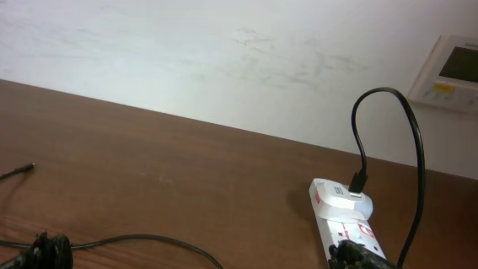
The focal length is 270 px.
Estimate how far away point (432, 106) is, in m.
0.547
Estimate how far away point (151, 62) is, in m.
0.588
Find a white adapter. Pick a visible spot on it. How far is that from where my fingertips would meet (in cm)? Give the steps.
Where the fingertips would meet: pixel (205, 251), depth: about 9.5 cm
White adapter: pixel (341, 207), depth: about 34.4 cm
Forward = object depth - fingertip depth = 34.4 - 9.5 = 24.9 cm
Right of the fingertips: about 17.2 cm
Down from the fingertips: about 3.6 cm
Total distance = sqrt(forward^2 + right^2 + down^2) = sqrt(24.9^2 + 17.2^2 + 3.6^2) = 30.5 cm
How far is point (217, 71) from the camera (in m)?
0.577
